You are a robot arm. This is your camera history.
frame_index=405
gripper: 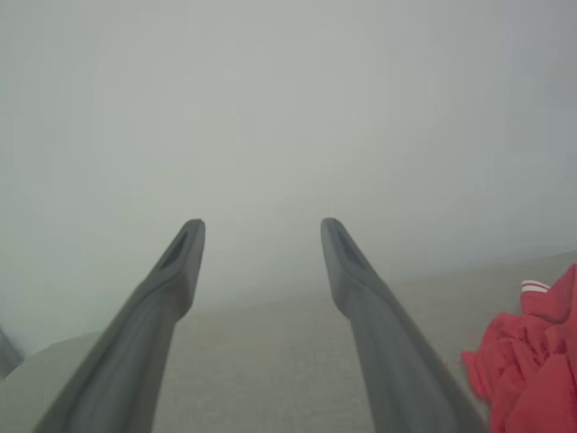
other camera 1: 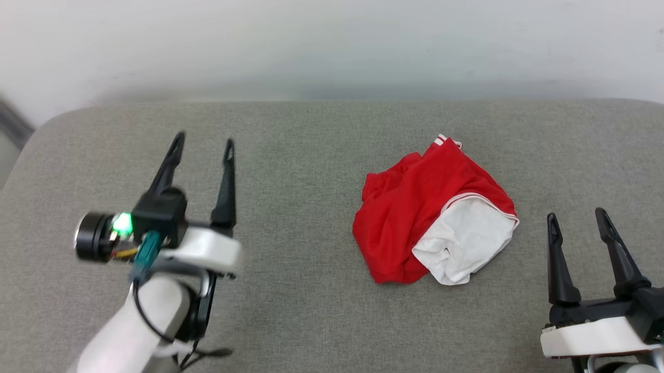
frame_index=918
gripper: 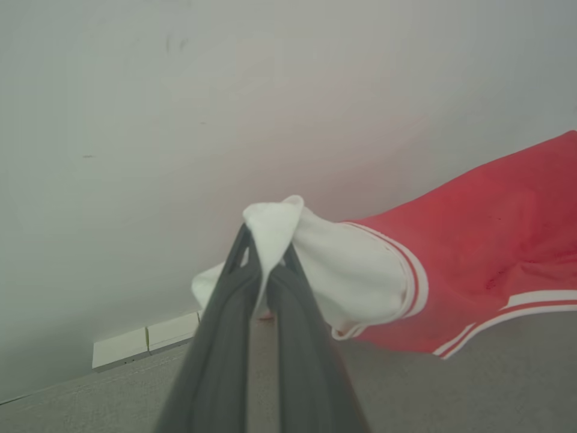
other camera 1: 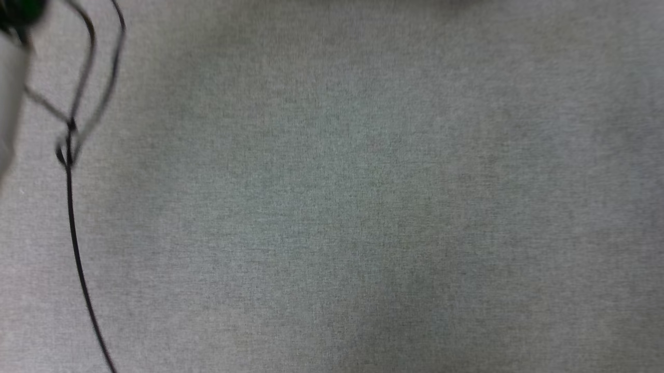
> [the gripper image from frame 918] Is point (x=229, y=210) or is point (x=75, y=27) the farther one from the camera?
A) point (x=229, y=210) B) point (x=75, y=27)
A) point (x=229, y=210)
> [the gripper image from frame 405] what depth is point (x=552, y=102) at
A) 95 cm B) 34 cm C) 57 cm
C) 57 cm
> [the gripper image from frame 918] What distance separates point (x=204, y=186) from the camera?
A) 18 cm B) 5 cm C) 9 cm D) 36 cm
D) 36 cm
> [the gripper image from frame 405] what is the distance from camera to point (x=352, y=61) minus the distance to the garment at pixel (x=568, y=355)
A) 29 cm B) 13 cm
A) 29 cm
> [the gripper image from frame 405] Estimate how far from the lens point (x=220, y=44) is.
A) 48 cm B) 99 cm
A) 48 cm
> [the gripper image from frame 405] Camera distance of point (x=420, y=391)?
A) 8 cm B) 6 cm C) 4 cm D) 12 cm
B) 6 cm
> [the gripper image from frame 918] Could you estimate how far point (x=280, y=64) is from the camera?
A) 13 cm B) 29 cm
B) 29 cm
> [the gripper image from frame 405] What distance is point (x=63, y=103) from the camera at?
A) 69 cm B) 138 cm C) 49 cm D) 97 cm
C) 49 cm
